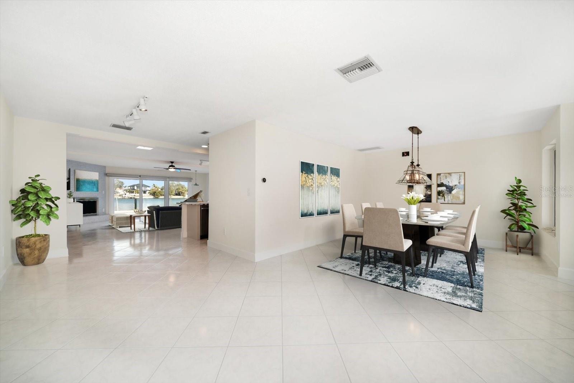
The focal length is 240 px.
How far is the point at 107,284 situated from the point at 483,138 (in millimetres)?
7389

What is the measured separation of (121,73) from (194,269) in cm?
273

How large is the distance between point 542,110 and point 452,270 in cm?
273

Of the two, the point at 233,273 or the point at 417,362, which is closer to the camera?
the point at 417,362

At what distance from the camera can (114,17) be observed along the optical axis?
176 centimetres

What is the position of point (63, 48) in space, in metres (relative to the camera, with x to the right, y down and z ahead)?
(-1.97, -1.26, 2.14)

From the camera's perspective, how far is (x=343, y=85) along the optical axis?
111 inches

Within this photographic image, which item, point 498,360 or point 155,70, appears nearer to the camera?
point 498,360

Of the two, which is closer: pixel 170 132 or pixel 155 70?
pixel 155 70

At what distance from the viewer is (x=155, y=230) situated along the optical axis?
758cm

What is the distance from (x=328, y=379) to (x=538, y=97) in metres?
4.21

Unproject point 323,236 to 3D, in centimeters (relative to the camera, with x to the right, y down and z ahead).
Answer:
(86, 104, 570)

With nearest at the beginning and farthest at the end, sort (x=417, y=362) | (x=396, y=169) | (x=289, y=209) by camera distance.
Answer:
(x=417, y=362), (x=289, y=209), (x=396, y=169)

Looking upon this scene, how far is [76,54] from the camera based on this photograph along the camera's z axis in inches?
87.8

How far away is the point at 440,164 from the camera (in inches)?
234

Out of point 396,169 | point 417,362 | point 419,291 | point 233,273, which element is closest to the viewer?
point 417,362

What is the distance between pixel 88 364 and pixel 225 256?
2.85 meters

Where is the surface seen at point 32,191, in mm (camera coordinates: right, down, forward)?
(-4154, 0, 3963)

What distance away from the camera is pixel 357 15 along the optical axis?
172 centimetres

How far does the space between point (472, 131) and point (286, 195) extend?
3.89 m

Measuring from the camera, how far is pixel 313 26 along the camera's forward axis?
1.84m

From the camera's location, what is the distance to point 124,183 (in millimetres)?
11234

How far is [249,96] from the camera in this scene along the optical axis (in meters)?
3.14
